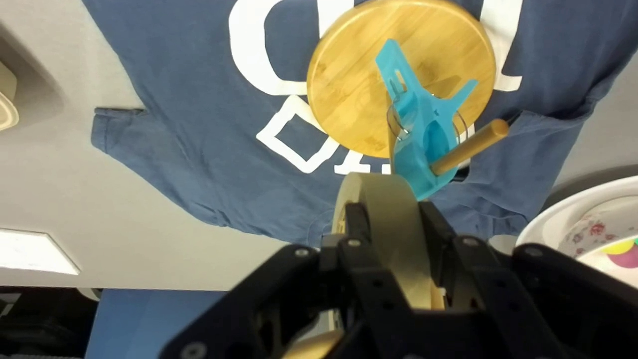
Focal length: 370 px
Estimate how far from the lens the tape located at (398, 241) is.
153 mm.
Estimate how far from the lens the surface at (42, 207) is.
537 mm.
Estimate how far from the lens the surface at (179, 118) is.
385 mm.
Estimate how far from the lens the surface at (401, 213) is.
161 mm.
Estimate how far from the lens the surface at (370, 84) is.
314 mm.
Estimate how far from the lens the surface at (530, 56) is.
292 mm.
